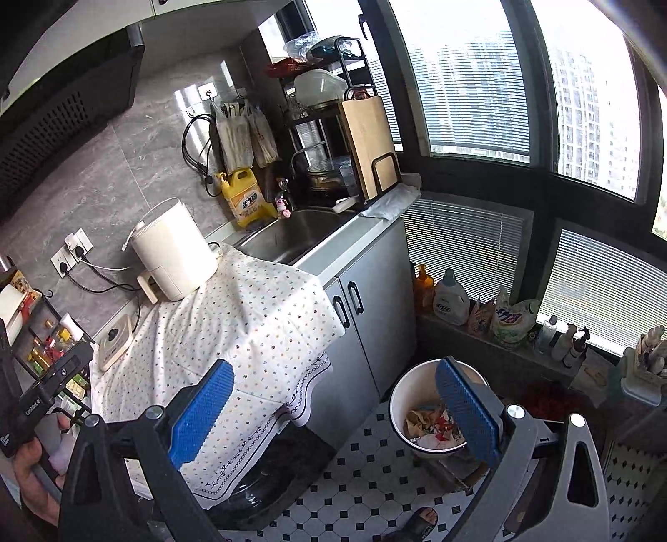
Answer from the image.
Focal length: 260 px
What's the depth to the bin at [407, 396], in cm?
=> 61.7 cm
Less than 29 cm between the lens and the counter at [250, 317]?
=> No
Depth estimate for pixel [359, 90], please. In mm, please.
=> 599 mm
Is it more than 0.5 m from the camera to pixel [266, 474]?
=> Yes
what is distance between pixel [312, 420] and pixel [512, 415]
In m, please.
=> 0.838 m
